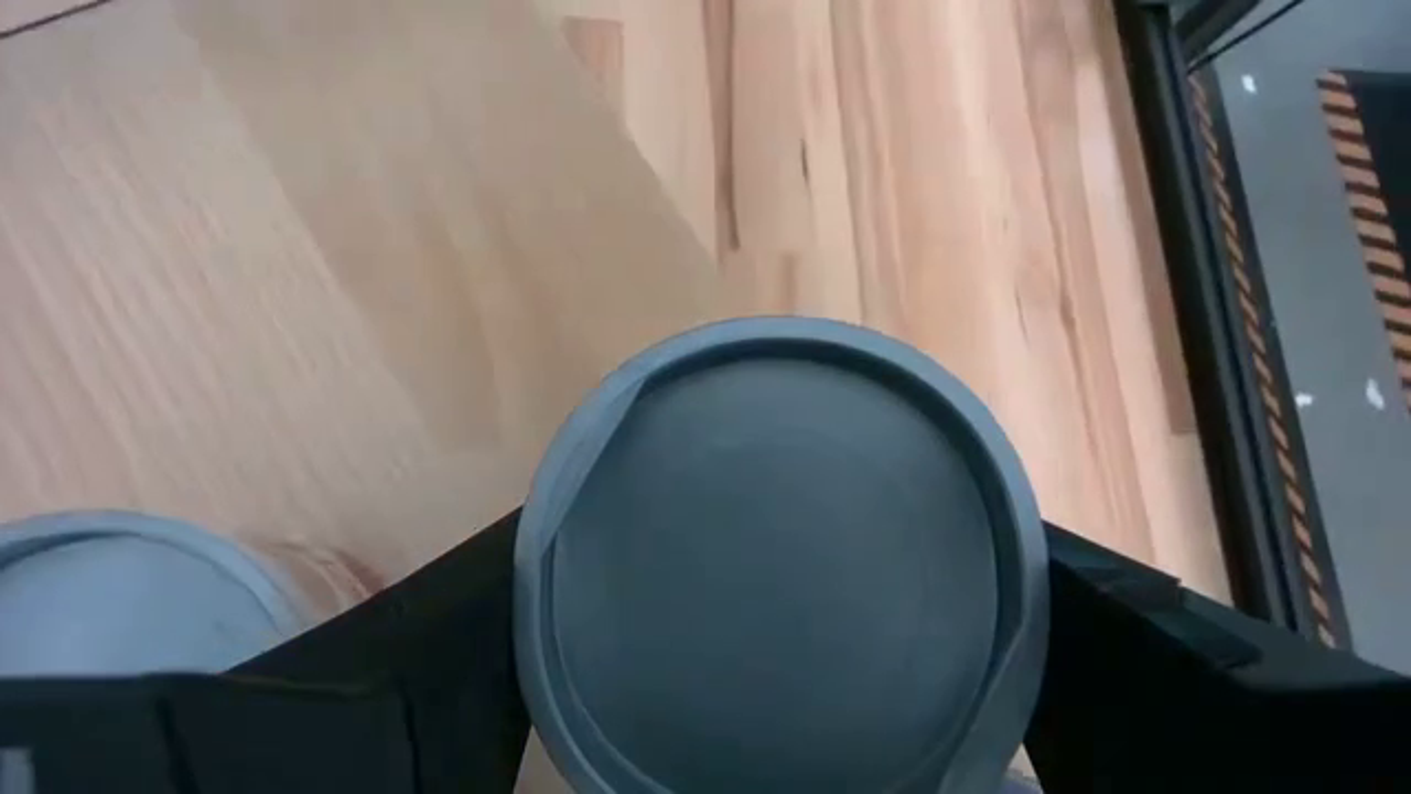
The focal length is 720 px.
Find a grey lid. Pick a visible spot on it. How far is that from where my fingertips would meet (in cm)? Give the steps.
Where the fingertips would meet: at (770, 522), depth ≈ 10.9 cm
Grey lid: at (781, 585), depth ≈ 9.4 cm
Forward = object depth - fingertip depth = 9.4 - 10.9 = -1.5 cm
Right of the fingertips ≈ 0.0 cm
Down from the fingertips ≈ 0.6 cm
Straight-line distance = sqrt(forward^2 + right^2 + down^2) = sqrt((-1.5)^2 + 0.0^2 + 0.6^2) = 1.6 cm
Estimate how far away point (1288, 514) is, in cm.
35.9
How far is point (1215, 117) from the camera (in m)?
1.63
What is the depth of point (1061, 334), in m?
0.37
